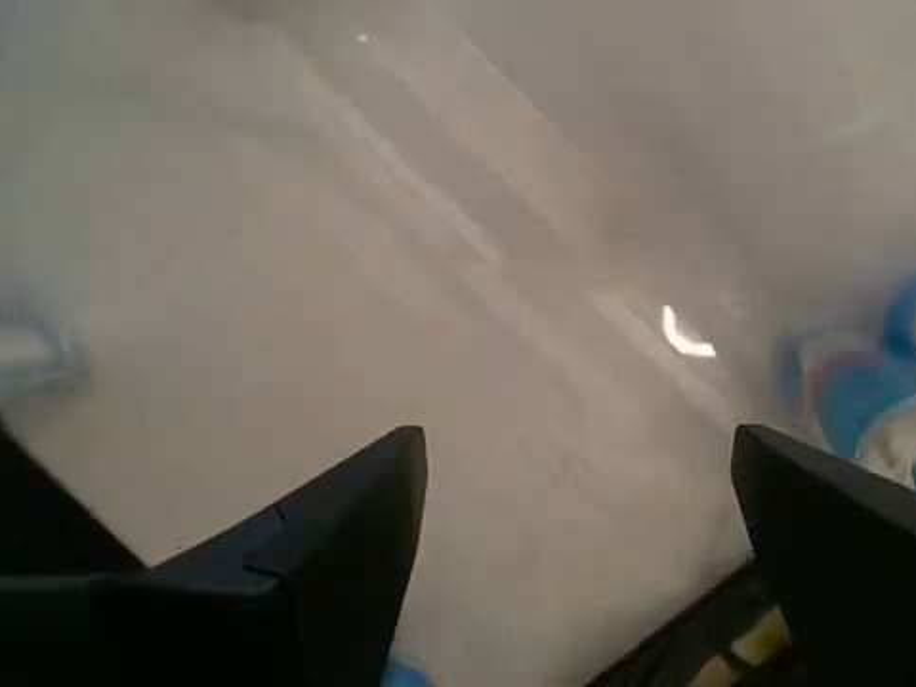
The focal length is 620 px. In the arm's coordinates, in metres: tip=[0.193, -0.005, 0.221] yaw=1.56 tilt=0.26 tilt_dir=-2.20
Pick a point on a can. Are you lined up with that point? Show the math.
Can: at (895, 418)
Spot straight below the gripper: (639, 287)
Gap right in the image ≈ 0.089 m
Gap up in the image ≈ -0.025 m
Image right, in the arm's axes = (cos(yaw), sin(yaw)) = (cos(1.56), sin(1.56)) = (0.011, 1.000)
Image up, in the arm's axes = (-sin(yaw), cos(yaw)) = (-1.000, 0.011)
Move = gap right × image right + gap up × image up = 0.089 × (0.011, 1.000) + (-0.025) × (-1.000, 0.011) = (0.026, 0.089) m
Target = tip + move = (0.193, -0.005) + (0.026, 0.089) = (0.219, 0.084) m
Distance to move = √(0.026² + 0.089²) = 0.093 m
Lined up (within 0.02 m)? 0.093 ≥ 0.02, so no
